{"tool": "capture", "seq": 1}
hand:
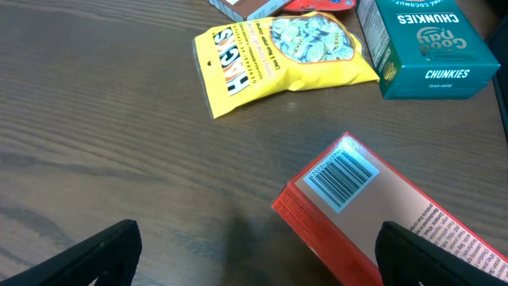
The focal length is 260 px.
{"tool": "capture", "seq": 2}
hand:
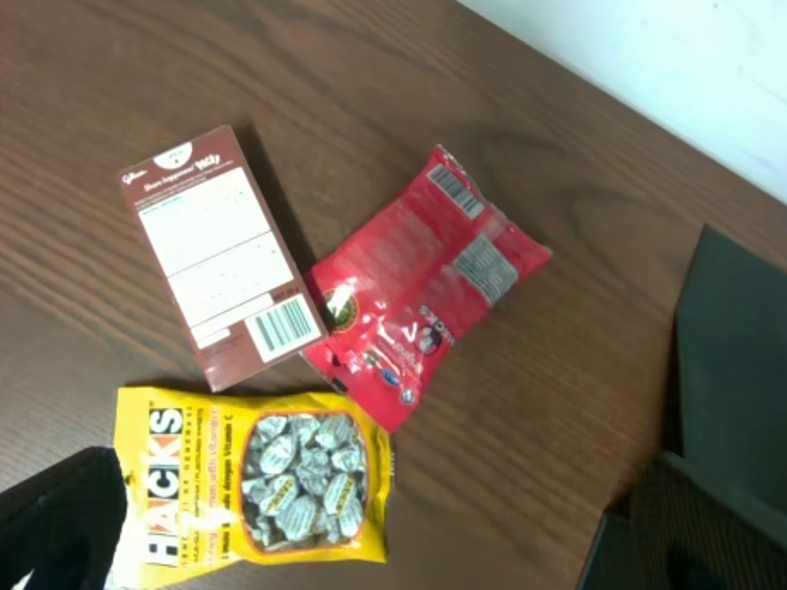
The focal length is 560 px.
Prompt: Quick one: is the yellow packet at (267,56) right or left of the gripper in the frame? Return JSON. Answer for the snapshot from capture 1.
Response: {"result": "right"}

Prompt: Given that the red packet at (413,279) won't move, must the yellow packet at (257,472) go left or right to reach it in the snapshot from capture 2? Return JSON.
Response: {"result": "right"}

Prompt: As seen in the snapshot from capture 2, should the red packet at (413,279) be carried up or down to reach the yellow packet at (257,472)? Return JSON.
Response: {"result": "down"}

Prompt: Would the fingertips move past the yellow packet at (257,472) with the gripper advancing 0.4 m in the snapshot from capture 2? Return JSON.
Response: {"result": true}

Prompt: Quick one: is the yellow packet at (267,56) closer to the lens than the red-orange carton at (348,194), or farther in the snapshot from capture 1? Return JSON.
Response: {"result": "farther"}

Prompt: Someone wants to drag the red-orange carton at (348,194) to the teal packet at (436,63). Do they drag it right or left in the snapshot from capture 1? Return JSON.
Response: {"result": "right"}

